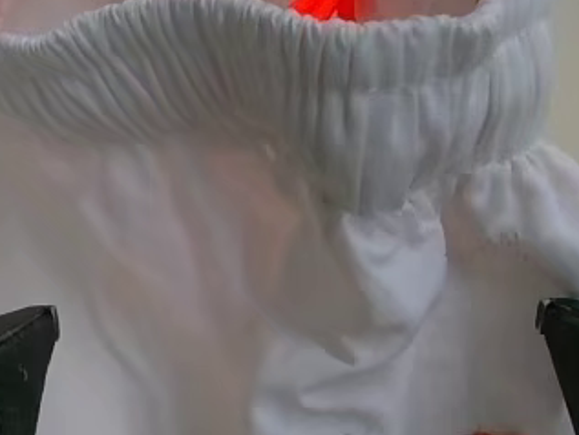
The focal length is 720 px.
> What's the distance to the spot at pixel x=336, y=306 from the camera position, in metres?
0.109 m
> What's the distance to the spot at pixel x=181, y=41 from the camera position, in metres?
0.098 m
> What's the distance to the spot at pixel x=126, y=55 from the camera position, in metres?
0.102 m
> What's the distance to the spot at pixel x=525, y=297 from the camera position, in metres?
0.107 m
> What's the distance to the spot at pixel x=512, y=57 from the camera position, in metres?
0.099 m
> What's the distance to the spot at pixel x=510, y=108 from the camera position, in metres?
0.101 m
